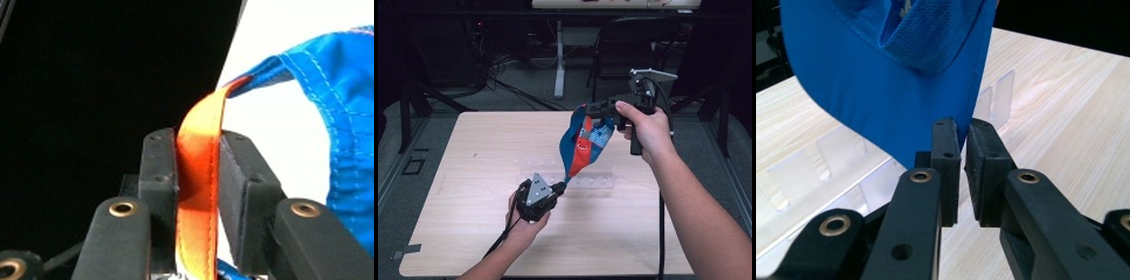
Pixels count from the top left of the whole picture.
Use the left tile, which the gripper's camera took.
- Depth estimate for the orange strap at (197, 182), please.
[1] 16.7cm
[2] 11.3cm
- 2
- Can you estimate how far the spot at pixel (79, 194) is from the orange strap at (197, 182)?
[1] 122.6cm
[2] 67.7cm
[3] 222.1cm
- 1
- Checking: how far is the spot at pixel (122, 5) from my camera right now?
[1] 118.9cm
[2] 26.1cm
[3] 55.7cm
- 1
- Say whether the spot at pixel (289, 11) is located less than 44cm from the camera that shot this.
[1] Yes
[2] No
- 2
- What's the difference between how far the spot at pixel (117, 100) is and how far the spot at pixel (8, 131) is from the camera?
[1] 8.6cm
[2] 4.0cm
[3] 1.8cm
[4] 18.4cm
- 4
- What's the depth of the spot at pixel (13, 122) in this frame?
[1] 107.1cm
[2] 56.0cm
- 1
